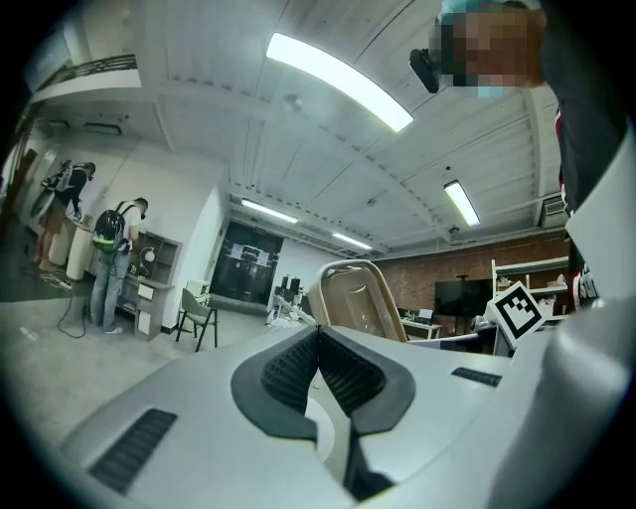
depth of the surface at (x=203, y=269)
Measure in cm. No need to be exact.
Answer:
315
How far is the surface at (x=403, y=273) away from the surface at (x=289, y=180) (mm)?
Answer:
4594
